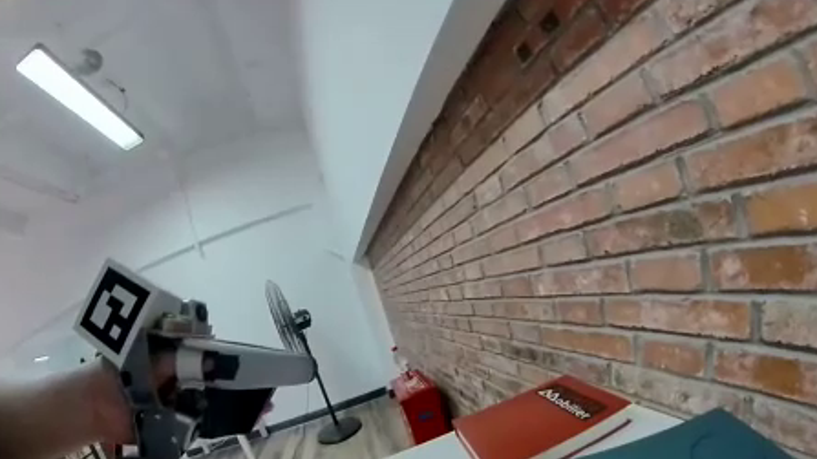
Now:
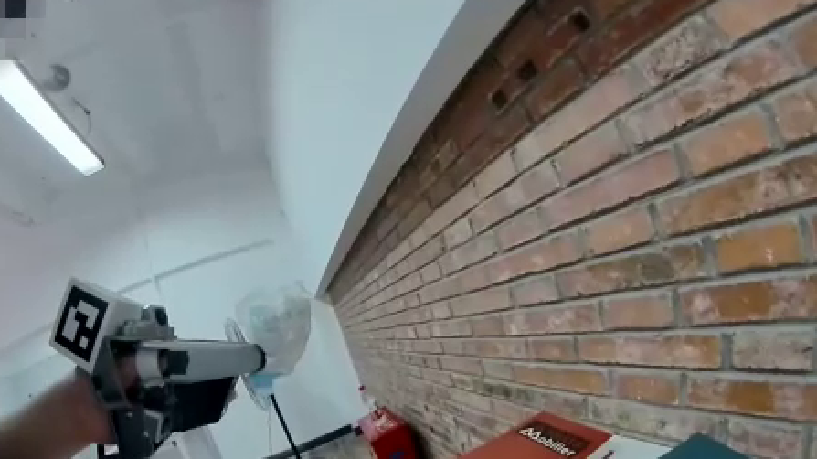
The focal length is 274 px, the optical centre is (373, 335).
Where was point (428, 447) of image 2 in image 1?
[457, 410]
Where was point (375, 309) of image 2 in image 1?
[410, 272]
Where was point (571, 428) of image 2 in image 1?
[590, 392]
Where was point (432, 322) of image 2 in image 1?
[463, 283]
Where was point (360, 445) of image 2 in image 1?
[392, 407]
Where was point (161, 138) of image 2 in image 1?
[197, 108]
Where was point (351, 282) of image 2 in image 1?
[388, 245]
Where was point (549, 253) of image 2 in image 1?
[577, 209]
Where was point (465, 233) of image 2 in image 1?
[495, 190]
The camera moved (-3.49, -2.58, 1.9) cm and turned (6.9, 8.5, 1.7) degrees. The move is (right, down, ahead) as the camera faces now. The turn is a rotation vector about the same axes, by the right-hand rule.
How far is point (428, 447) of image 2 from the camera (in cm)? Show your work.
In image 1: (457, 410)
Lens distortion: small
With the camera's turn undone = (457, 410) rotated by (-6.9, -8.5, -1.7) degrees = (419, 442)
Shift in x = 419 - 428 = -9 px, too small to triangulate
Estimated depth ≈ 137.6 cm
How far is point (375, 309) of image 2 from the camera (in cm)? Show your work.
In image 1: (410, 272)
Lens distortion: small
With the camera's turn undone = (410, 272) rotated by (-6.9, -8.5, -1.7) degrees = (367, 306)
Shift in x = 367 - 375 = -8 px, too small to triangulate
Estimated depth ≈ 144.6 cm
